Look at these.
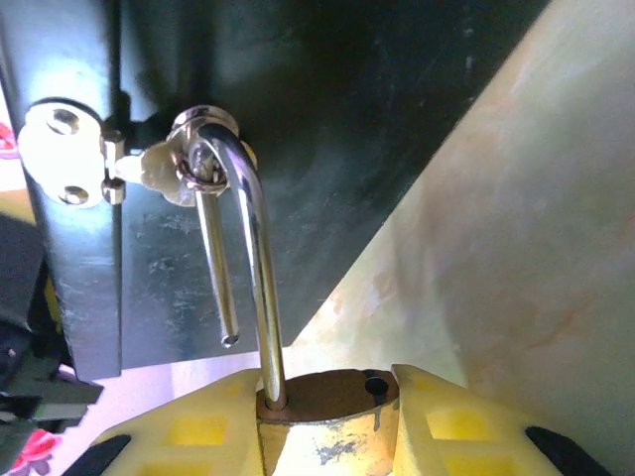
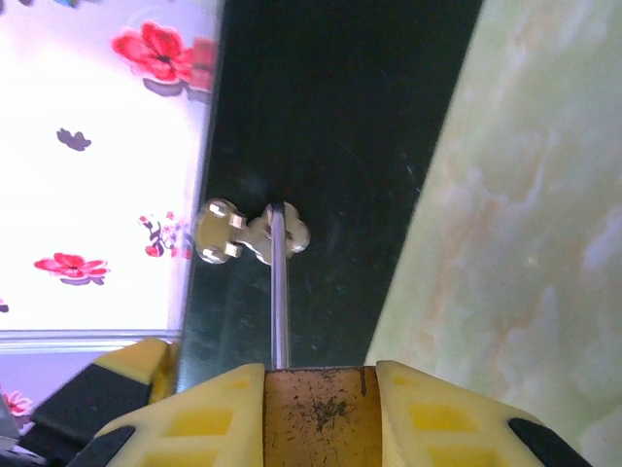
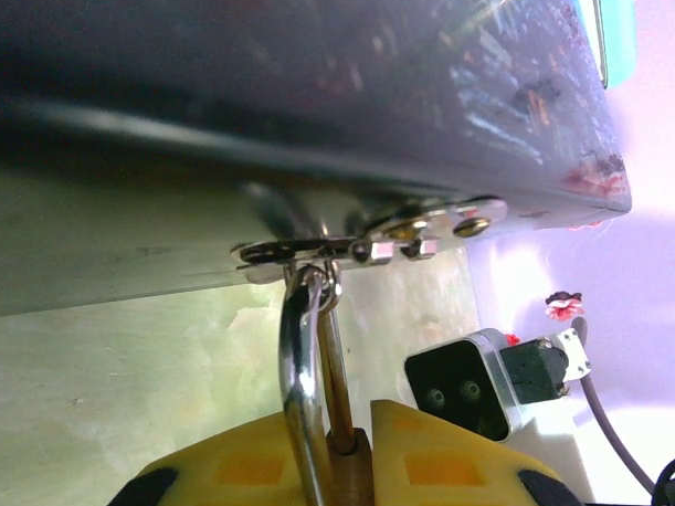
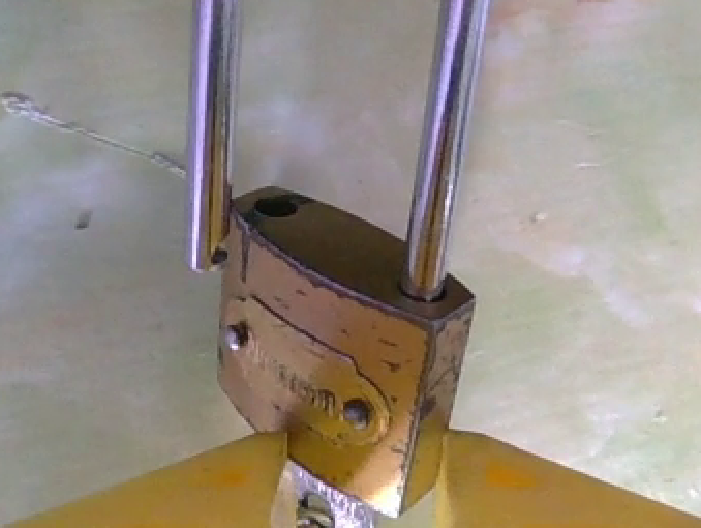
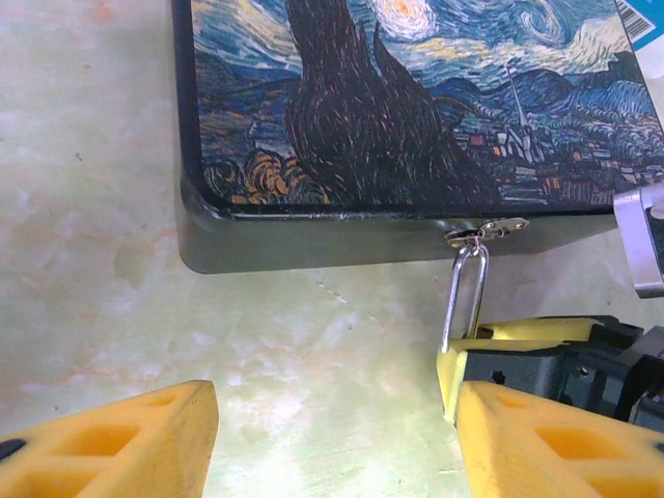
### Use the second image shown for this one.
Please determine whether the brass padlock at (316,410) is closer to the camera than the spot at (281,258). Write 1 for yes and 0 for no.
1

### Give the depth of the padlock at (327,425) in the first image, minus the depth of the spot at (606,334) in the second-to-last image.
-49 mm

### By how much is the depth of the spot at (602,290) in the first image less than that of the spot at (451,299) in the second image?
69 mm

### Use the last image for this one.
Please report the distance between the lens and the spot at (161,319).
179 mm

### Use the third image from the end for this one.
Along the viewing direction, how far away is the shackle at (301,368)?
48 mm

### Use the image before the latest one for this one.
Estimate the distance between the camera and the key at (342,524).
101 mm

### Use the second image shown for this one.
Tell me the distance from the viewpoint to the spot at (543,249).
102 mm

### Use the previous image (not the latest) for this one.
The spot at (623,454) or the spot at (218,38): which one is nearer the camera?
the spot at (218,38)

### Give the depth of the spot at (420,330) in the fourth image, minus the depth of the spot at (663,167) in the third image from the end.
-443 mm

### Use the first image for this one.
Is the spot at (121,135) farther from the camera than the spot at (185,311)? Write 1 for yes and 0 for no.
0

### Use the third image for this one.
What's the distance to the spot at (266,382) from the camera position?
169 mm

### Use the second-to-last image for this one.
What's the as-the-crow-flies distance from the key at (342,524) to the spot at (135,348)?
34 mm

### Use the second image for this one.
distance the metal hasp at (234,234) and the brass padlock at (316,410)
68 mm

